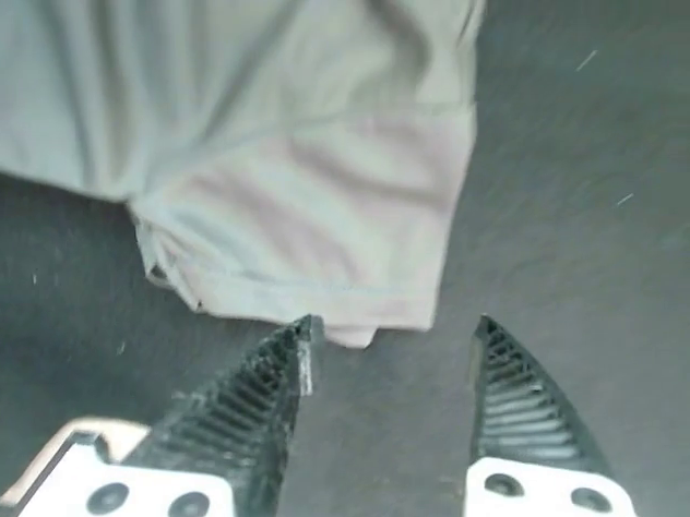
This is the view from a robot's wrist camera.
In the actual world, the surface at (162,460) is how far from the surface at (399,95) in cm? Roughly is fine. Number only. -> 15
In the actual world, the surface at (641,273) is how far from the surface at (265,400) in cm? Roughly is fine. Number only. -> 20
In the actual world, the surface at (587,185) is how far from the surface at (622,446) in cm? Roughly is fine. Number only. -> 14
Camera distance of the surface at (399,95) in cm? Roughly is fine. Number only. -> 19
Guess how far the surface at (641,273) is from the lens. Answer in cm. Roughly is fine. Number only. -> 23
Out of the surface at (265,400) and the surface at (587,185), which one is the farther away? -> surface at (587,185)
